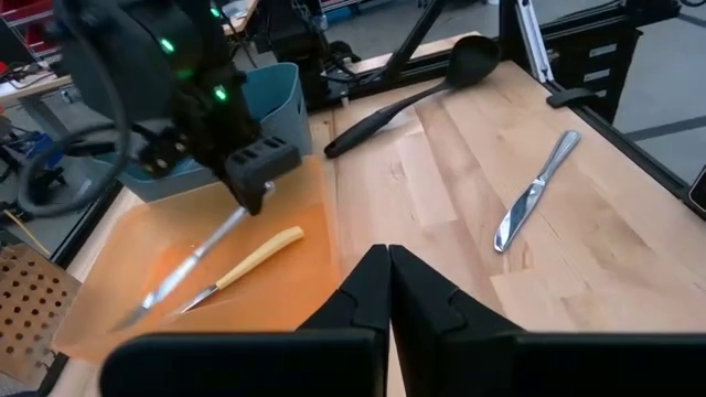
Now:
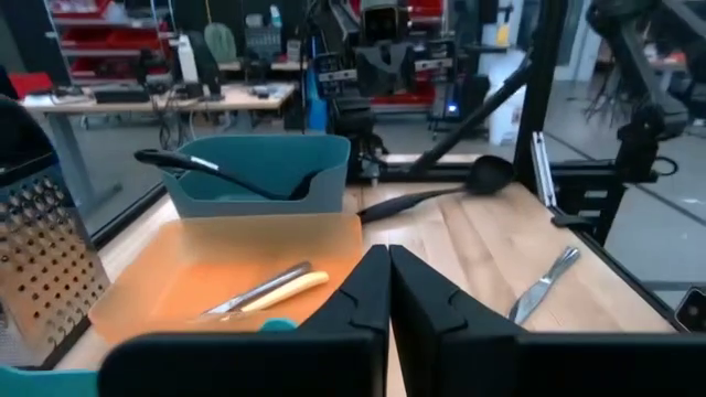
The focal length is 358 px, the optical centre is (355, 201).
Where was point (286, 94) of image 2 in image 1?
[249, 10]
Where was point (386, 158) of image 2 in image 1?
[357, 66]
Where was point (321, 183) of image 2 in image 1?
[273, 128]
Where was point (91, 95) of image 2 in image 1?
[49, 69]
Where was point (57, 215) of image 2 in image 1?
out of view
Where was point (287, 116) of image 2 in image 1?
[257, 35]
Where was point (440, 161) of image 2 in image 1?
[415, 56]
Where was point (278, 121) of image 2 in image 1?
[252, 43]
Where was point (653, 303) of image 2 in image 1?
[666, 183]
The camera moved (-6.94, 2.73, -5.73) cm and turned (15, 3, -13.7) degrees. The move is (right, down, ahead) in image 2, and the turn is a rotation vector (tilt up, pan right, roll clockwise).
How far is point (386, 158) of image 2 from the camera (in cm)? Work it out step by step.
Same point in image 1: (357, 66)
Lens distortion: small
With the camera's turn undone = (357, 66) rotated by (-15, -3, 13.7) degrees = (358, 167)
Shift in x = 358 - 386 = -28 px
Pixels from centre = 358 - 355 = 3 px
Depth = (focal length * move right - pixels from centre * move ahead) / shift = (358 * (-6.94) - 3 * (-5.73)) / (-28) = (-2484.52 - (-17.19)) / (-28) = -2467.33 / (-28) = 88.1 cm
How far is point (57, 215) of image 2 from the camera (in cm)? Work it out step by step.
Same point in image 1: out of view, so can't triangulate
Estimated depth ≈ 35.9 cm
